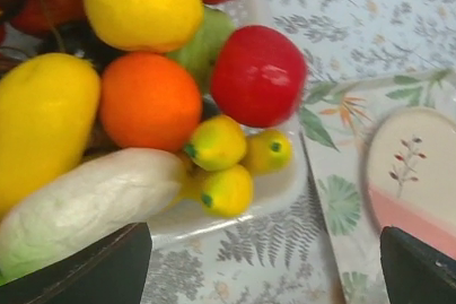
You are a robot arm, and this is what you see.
1. Because of the leaf-patterned tray seen at 340,115, which side of the frame is the safe lane, right or left?
left
2. Suppose a half-photo thumbnail must include the white radish. Which half, right or left, should it show?
left
3. Which half, bottom or top, does the orange seen at 149,110 occupy after the frame is given a three-quarter turn anticlockwise?
top
